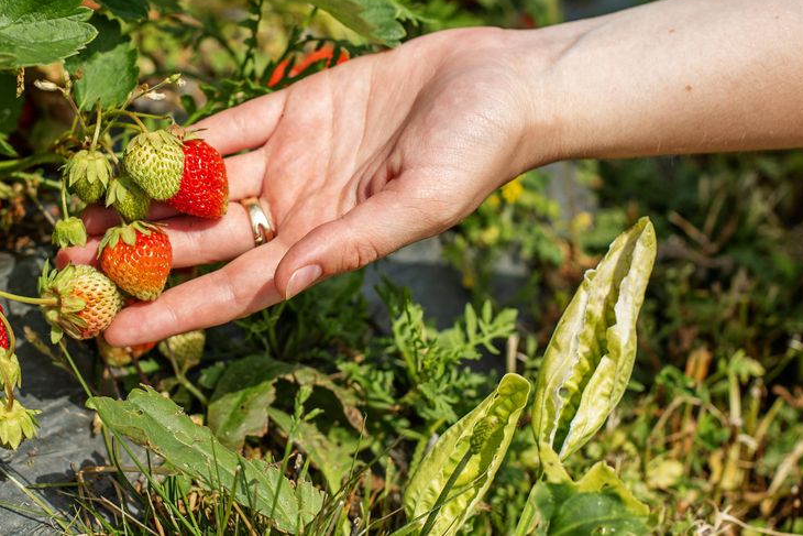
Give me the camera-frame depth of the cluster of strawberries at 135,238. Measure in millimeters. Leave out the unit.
572
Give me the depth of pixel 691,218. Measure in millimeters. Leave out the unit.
813
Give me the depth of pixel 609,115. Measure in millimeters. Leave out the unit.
625
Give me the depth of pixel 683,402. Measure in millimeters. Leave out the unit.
705
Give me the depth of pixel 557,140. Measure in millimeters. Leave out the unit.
624
